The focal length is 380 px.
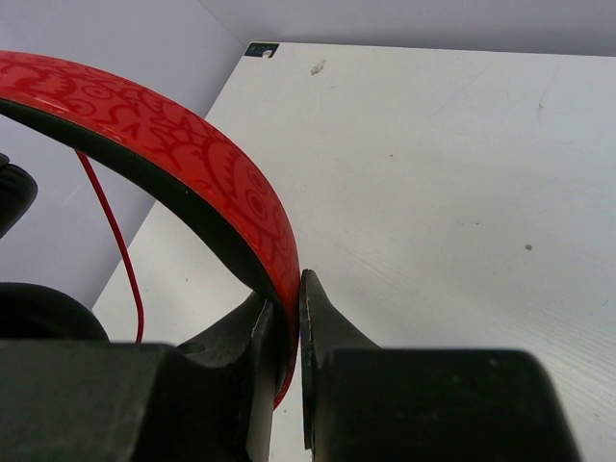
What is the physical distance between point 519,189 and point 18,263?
2.884 feet

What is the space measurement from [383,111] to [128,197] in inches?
23.43

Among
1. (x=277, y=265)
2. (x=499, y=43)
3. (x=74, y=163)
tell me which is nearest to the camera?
(x=277, y=265)

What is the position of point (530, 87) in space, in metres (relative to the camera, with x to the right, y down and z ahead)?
(0.252, -0.170, 0.422)

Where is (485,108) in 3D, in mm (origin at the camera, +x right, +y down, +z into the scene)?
(212, -154, 447)

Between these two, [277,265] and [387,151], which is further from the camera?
[387,151]

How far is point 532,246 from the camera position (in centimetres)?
36.3

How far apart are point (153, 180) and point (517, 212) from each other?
386 mm

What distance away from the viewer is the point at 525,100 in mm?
421

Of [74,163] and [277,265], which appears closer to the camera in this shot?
[277,265]

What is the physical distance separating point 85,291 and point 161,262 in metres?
0.254

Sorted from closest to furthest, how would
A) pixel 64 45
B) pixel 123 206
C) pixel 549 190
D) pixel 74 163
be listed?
pixel 549 190 → pixel 64 45 → pixel 74 163 → pixel 123 206

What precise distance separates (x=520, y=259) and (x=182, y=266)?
0.548 metres

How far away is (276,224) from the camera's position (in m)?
0.112

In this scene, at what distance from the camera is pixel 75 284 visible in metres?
0.830

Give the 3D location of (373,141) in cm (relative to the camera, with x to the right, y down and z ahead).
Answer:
(9.3, -13.4, 53.2)

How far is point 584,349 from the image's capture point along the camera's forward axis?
31.2cm

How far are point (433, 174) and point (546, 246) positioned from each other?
15.1 centimetres

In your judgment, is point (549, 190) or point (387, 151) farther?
point (387, 151)

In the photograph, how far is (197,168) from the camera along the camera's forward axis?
0.307 ft

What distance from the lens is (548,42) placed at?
16.76 inches

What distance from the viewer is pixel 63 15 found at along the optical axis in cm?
64.9

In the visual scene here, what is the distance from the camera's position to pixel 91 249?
82.7cm
